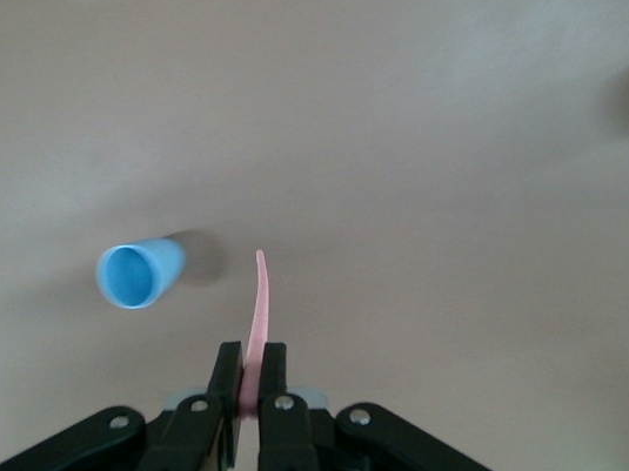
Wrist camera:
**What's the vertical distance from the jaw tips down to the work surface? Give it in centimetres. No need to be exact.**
The tips are 43 cm up.

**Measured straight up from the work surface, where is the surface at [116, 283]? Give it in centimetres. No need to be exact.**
It's 8 cm up.

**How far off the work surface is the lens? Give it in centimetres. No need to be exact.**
The camera is at 58 cm.

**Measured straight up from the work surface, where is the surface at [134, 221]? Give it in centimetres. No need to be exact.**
It's 0 cm up.

